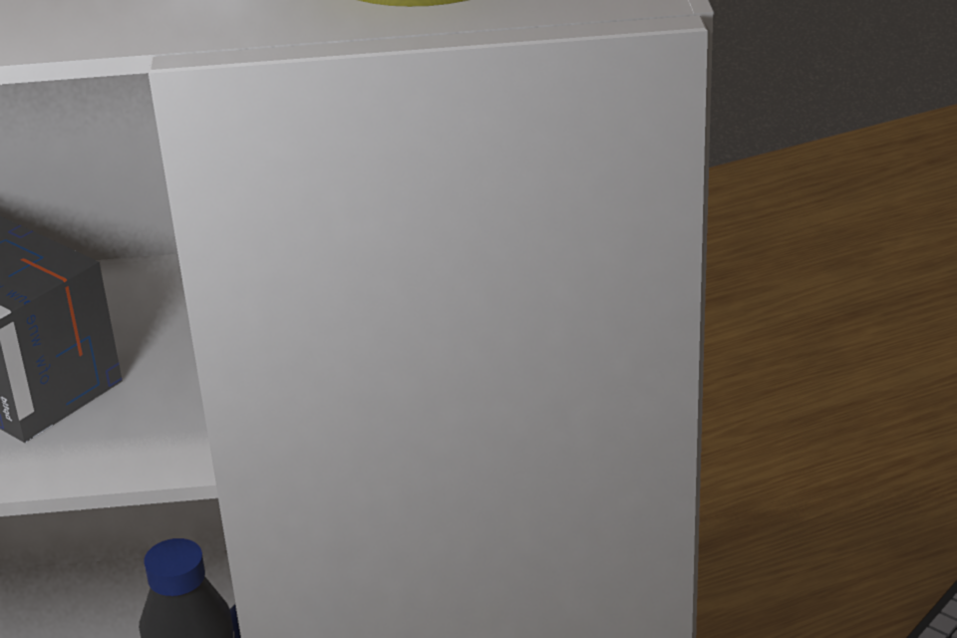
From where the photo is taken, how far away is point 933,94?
3.597 metres

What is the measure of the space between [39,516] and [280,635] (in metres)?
0.298

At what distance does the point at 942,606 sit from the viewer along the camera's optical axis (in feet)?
4.560

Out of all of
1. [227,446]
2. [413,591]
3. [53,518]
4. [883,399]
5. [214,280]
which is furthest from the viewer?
[883,399]

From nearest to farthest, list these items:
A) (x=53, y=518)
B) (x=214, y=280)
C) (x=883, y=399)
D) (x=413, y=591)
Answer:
(x=214, y=280), (x=413, y=591), (x=53, y=518), (x=883, y=399)

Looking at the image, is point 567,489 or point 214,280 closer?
point 214,280

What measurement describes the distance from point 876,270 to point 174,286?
0.991 meters

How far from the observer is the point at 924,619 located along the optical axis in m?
1.379

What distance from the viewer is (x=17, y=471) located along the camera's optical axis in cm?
86.9

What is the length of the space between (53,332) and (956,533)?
86.6 cm

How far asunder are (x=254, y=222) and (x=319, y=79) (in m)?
0.072

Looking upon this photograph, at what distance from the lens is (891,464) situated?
1.558 metres

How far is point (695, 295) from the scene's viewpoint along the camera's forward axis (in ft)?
2.611

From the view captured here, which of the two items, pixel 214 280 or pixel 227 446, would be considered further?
pixel 227 446

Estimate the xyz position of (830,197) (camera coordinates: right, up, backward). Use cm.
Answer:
(37.8, 13.0, -193.5)

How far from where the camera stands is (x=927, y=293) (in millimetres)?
1774

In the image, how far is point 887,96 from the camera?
3.599m

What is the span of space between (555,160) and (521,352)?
97 mm

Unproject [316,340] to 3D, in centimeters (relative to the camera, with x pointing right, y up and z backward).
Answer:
(-7.1, -0.9, -79.4)

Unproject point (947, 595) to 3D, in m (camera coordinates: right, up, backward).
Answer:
(0.364, -0.214, -1.400)

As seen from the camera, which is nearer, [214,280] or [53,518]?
[214,280]

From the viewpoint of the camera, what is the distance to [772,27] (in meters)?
3.888

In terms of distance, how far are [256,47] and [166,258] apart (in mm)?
317
